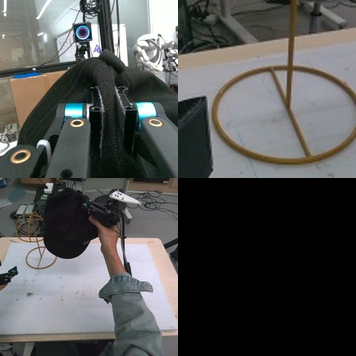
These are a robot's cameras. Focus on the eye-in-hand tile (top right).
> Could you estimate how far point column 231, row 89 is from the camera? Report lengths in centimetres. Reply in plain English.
Depth: 38.0cm.
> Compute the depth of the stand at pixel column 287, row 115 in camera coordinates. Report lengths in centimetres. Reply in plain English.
That's 34.1cm.
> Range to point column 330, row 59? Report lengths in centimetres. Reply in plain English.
The depth is 43.3cm.
